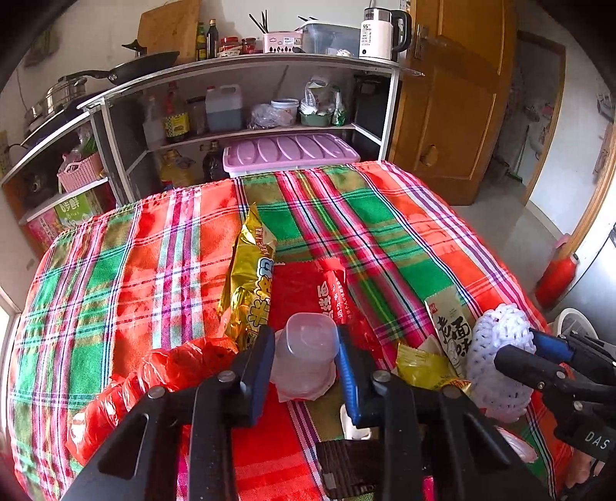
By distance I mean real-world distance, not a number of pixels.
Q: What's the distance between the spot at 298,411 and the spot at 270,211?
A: That's roughly 18.8 centimetres.
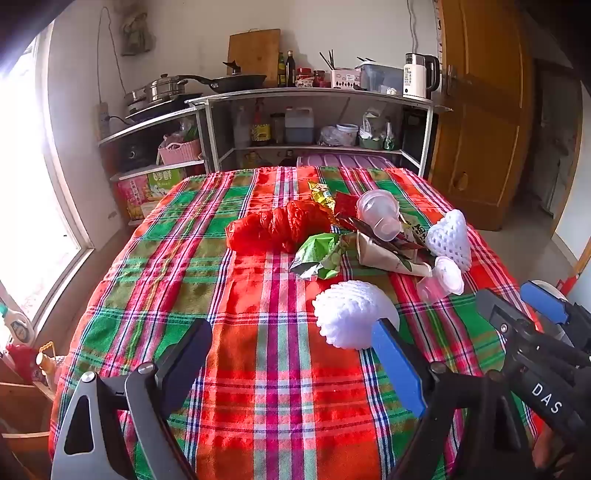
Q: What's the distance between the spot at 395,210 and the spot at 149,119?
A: That's roughly 118.2 centimetres.
